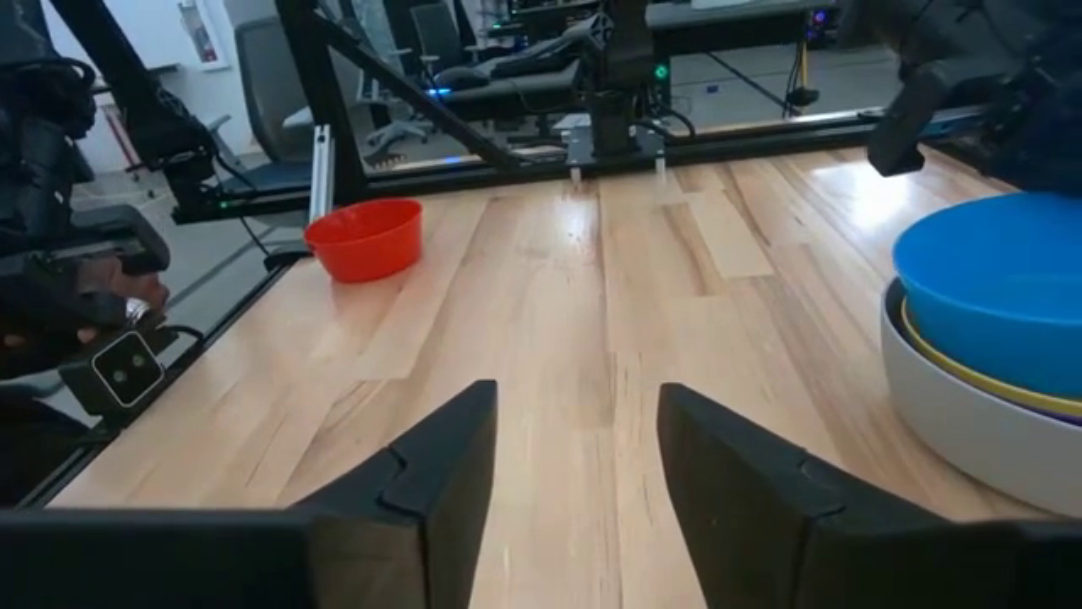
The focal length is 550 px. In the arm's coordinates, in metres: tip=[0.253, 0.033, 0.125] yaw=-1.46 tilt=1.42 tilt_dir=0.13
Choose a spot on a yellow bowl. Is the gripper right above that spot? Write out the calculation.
Yellow bowl: at (1003, 388)
Spot straight below the gripper: below the image
Error right in the image ≈ 0.163 m
Error up in the image ≈ 0.085 m
Image right, in the arm's axes = (cos(yaw), sin(yaw)) = (cos(-1.46), sin(-1.46)) = (0.111, -0.994)
Image up, in the arm's axes = (-sin(yaw), cos(yaw)) = (0.994, 0.111)
Move = error right × image right + error up × image up = 0.163 × (0.111, -0.994) + 0.085 × (0.994, 0.111) = (0.103, -0.153) m
Target = tip + move = (0.253, 0.033) + (0.103, -0.153) = (0.356, -0.120) m
Distance to move = √(0.103² + (-0.153)²) = 0.184 m
Lined up (within 0.02 m)? 0.184 ≥ 0.02, so no
